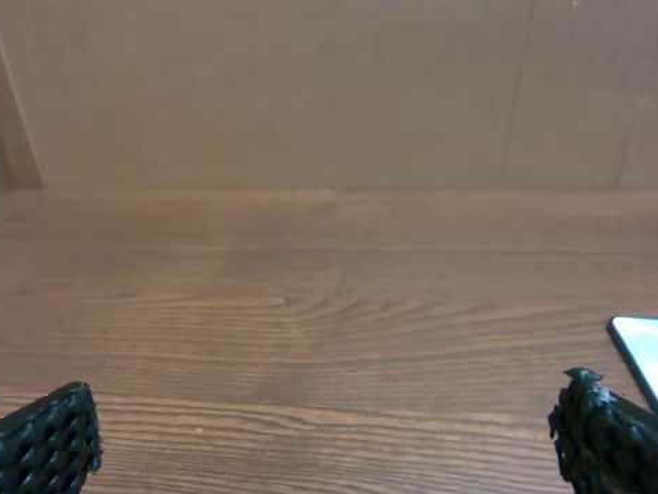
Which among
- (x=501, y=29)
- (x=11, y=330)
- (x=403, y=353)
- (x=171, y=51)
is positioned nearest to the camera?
(x=403, y=353)

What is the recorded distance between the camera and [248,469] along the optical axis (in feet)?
0.856

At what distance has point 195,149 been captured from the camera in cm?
59.9

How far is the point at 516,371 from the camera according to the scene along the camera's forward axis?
1.054 ft

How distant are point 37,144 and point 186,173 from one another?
0.216m

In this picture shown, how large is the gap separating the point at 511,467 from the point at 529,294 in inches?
6.94

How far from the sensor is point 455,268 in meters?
0.437

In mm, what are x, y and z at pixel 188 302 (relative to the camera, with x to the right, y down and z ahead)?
(-128, 51, 403)

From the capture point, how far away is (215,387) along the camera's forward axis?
12.48 inches

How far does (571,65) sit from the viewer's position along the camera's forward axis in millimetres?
519

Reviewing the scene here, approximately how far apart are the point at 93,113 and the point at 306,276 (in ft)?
1.277

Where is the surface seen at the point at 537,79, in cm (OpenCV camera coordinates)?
(24.3, -19.6, 52.9)

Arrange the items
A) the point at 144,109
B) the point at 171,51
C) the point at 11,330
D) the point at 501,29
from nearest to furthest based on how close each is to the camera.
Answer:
the point at 11,330
the point at 501,29
the point at 171,51
the point at 144,109

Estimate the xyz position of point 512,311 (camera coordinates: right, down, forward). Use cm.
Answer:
(15.3, 5.4, 37.9)

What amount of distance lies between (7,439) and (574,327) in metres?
0.382

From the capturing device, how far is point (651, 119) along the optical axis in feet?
1.778

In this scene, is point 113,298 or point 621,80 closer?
point 113,298

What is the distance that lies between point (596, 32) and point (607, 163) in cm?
15.9

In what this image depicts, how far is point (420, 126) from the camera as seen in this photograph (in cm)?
56.4

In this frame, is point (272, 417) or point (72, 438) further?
point (272, 417)

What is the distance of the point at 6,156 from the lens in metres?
0.627

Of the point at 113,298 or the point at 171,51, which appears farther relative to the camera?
the point at 171,51

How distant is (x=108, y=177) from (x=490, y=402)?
0.574 metres
